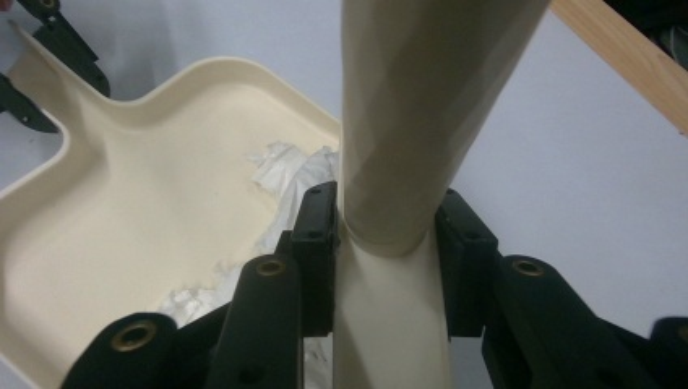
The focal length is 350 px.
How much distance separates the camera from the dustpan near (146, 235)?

17.4 cm

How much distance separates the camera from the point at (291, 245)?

7.9 cm

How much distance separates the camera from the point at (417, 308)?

7.8 cm

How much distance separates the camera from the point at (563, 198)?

20.9 cm

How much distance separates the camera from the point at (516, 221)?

19.9 cm

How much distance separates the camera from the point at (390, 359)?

7.3 cm

